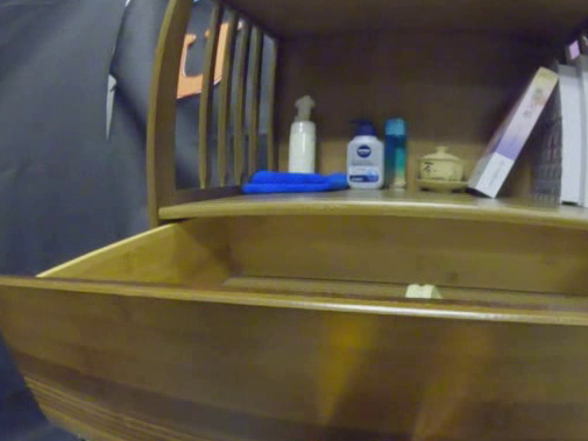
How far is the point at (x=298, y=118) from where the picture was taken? 677 millimetres.
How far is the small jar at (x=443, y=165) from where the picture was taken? 545 millimetres.
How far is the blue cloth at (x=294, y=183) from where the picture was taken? 561 millimetres.
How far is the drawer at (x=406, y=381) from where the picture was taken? 112 millimetres.
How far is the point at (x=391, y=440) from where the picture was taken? 116 millimetres.
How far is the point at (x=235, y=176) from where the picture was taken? 589 millimetres.
